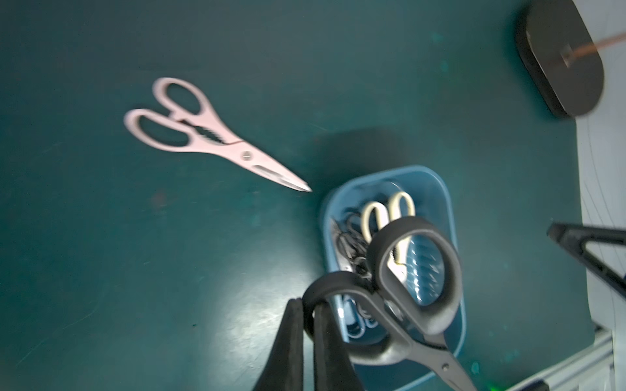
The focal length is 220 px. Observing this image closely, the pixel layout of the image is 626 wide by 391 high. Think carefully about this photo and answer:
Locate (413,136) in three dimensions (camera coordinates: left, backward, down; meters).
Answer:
(-0.154, -0.324, -0.076)

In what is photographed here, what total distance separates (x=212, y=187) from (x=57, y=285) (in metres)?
0.18

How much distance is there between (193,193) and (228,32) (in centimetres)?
18.0

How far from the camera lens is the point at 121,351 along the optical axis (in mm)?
242

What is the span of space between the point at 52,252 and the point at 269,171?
23.0 centimetres

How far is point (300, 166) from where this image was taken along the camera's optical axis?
0.924ft

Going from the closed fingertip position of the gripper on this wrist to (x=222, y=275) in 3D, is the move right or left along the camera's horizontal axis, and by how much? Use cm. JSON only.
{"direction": "left", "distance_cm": 10.5}

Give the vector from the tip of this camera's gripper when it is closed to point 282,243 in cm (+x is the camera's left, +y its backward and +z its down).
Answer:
(3.5, -18.6, 1.3)

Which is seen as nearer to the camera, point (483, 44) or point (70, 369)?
point (70, 369)

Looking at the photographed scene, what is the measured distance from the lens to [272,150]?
0.890ft

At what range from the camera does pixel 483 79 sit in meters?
0.36

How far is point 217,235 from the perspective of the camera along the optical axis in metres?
0.26

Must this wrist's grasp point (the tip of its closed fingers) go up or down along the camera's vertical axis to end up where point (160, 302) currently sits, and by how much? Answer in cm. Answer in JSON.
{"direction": "down", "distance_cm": 6.9}

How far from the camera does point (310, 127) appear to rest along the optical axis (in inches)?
11.13

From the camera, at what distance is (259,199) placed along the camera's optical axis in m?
0.27

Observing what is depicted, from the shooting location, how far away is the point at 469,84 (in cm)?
35.0

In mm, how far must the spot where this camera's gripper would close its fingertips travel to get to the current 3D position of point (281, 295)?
207

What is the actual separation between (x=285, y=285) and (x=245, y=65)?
0.26m

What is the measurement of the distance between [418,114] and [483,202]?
0.18m

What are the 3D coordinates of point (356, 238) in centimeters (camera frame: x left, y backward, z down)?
(-6.2, -29.7, 6.0)

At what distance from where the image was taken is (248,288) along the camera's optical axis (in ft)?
0.89

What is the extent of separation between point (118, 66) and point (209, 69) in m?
0.09

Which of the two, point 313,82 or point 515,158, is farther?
point 515,158

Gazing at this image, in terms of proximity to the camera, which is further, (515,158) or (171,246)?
(515,158)

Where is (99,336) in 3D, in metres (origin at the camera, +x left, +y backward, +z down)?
(0.227, -0.236, 0.148)
